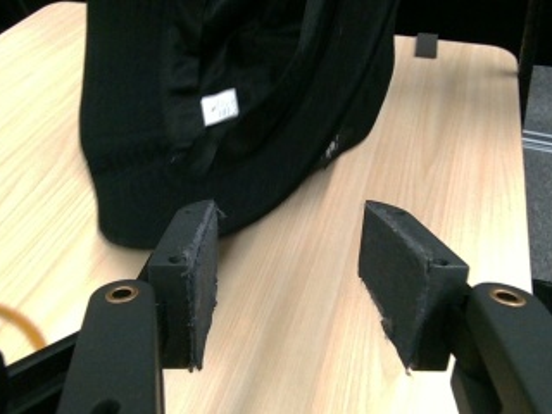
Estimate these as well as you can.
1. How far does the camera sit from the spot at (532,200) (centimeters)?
110.5 centimeters
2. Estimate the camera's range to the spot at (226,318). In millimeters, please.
219 millimeters
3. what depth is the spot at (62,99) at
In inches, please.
14.3 inches
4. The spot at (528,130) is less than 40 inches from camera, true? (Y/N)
N
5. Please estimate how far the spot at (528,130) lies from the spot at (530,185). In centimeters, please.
28.0 centimeters
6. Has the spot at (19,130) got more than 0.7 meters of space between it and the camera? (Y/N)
N
